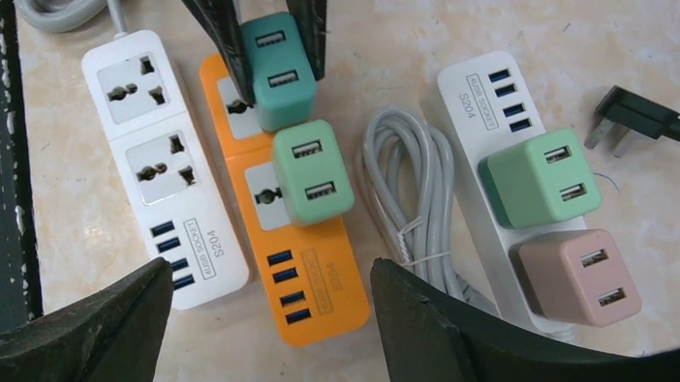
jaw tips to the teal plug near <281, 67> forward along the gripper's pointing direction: 75 mm
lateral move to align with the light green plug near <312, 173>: 15 mm right
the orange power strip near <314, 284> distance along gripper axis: 24 mm
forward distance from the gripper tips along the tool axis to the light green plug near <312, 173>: 40 mm
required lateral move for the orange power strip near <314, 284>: Right
